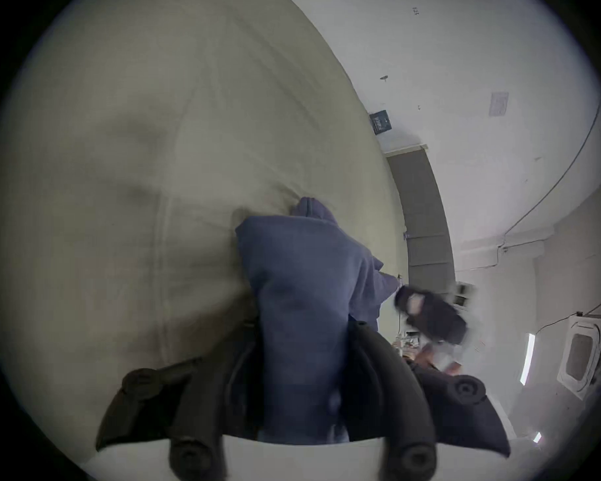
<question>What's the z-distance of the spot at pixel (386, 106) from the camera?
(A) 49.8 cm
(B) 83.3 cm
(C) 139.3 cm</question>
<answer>B</answer>
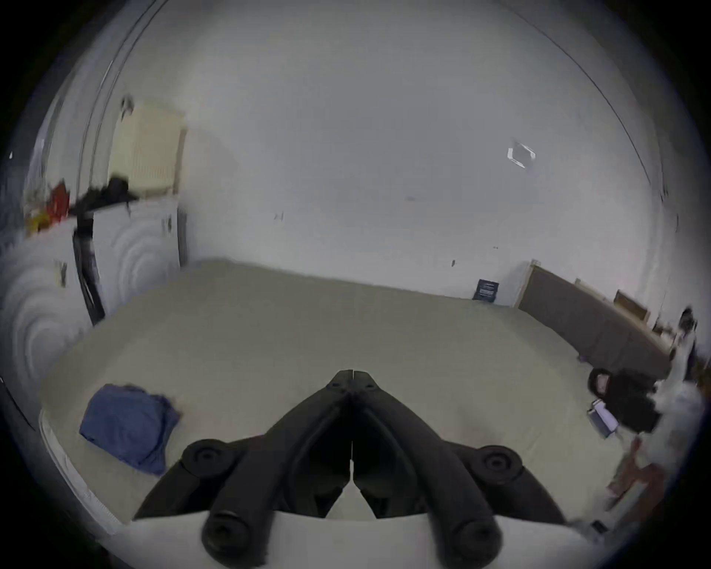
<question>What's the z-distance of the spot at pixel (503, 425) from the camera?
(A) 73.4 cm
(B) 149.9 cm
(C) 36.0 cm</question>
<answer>C</answer>
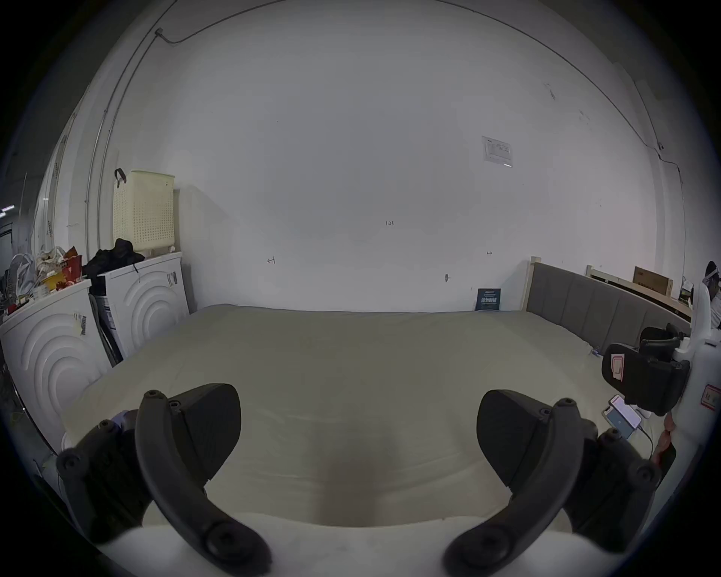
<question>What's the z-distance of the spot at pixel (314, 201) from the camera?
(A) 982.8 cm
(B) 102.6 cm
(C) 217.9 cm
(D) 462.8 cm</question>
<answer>B</answer>
